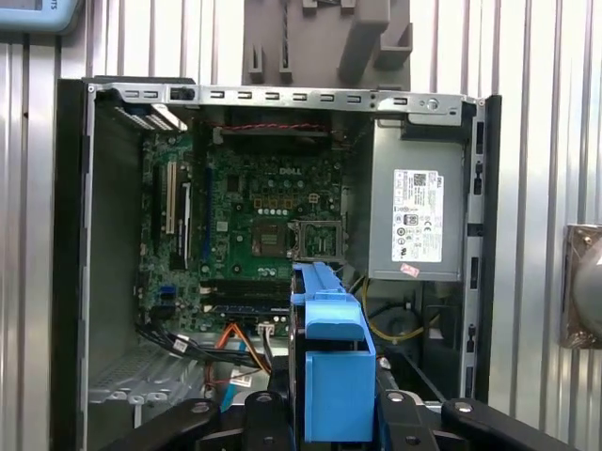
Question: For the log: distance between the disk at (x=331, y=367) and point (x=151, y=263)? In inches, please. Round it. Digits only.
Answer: 16

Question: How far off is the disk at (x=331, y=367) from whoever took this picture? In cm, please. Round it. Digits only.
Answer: 11

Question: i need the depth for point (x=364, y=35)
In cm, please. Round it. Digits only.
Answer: 35

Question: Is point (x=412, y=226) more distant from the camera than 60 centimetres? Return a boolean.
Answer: false

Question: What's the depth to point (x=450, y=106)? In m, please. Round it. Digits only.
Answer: 0.30

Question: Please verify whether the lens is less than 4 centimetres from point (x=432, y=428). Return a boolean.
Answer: false

